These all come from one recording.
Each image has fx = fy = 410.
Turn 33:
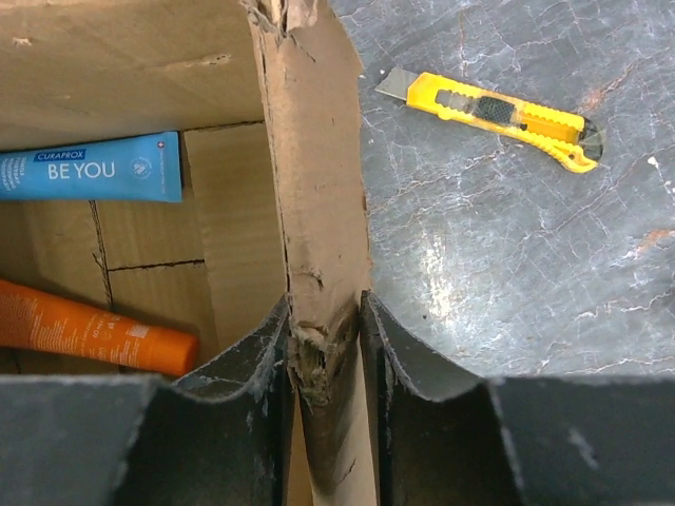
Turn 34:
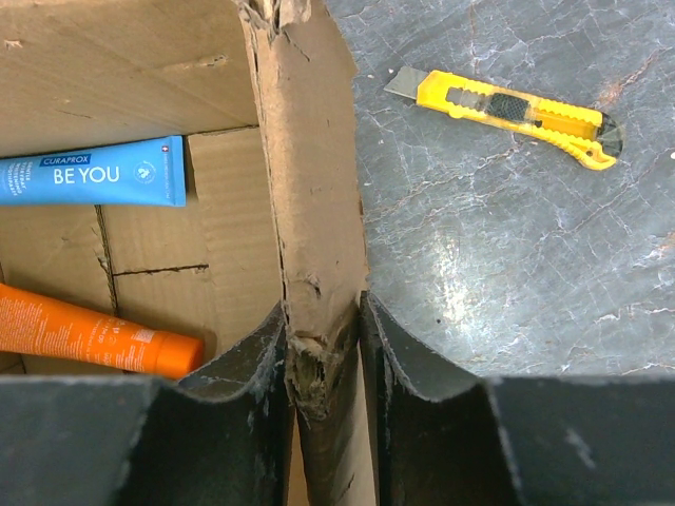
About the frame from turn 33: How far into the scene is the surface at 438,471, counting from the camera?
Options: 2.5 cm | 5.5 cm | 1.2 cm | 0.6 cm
5.5 cm
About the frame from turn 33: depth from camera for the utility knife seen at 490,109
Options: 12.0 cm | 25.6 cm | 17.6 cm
25.6 cm
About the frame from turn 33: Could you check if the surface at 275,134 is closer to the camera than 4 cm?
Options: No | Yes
No
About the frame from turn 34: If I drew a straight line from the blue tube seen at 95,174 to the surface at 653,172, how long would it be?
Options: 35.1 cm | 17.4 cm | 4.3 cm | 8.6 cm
35.1 cm
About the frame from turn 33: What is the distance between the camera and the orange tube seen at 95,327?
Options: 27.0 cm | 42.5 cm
27.0 cm
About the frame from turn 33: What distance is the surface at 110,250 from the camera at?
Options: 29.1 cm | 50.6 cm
29.1 cm
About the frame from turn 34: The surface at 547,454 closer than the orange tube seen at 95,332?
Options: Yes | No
Yes
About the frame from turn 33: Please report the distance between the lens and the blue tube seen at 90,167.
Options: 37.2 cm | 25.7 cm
25.7 cm
